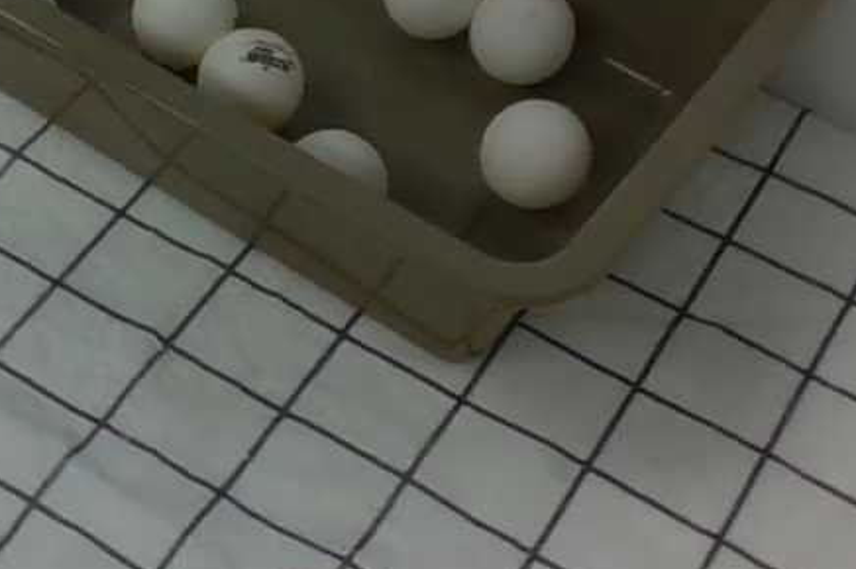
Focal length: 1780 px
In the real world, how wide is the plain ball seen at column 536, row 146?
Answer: 1.6 in
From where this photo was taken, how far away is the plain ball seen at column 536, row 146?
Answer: 25.4 in
